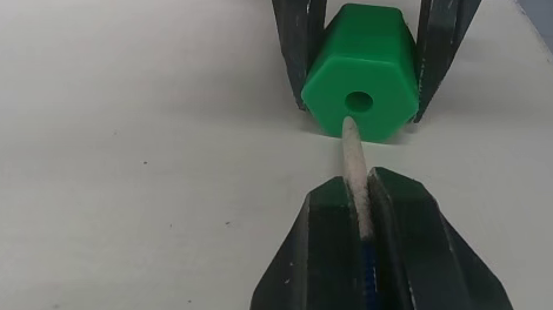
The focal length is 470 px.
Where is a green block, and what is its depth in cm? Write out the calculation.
Location: (361, 76)
Edges: (311, 67), (418, 78)
Apparent size = sqrt((418 - 311)**2 + (78 - 67)**2) = 108 px
Actual size ~ 2.9 cm
Depth = focal length * actual size / apparent size = 470 * 2.9 / 108 = 12.6 cm
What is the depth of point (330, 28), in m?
0.136
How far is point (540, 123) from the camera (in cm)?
14.2
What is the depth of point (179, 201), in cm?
11.5
